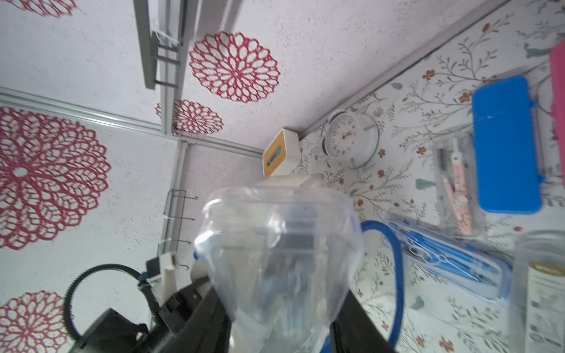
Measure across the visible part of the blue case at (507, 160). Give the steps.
Real span: about 16.2 cm
Opposite edges: (501, 81), (512, 213)
Apparent span = sqrt((512 - 501)^2 + (213 - 81)^2) = 132 px
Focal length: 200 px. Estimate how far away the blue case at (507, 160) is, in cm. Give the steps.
Distance = focal length * real span / apparent span = 200 * 16.2 / 132 = 24.5 cm
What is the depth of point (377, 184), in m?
0.409
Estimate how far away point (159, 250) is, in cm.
64.4
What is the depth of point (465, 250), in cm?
26.8
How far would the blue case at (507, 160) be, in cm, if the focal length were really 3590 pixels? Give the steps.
Distance = focal length * real span / apparent span = 3590 * 16.2 / 132 = 440.6 cm
